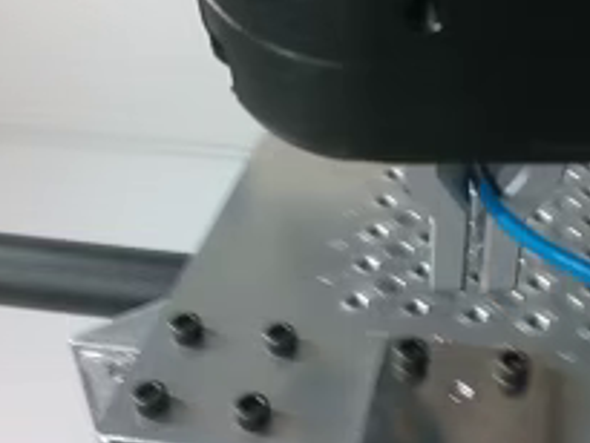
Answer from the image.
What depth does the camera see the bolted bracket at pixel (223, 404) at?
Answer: About 10.2 inches.
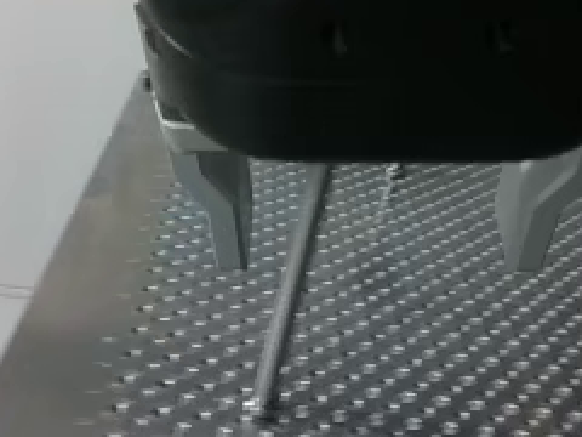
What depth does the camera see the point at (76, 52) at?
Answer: About 48.6 inches.
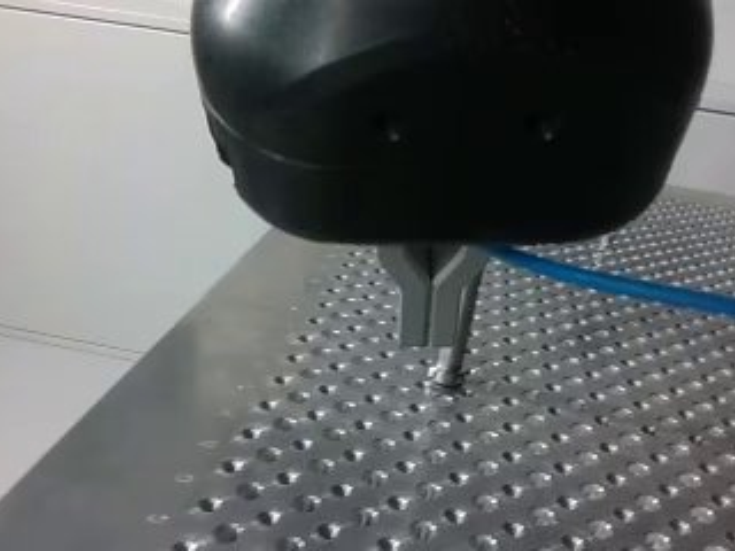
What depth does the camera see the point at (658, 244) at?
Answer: About 21.4 inches.
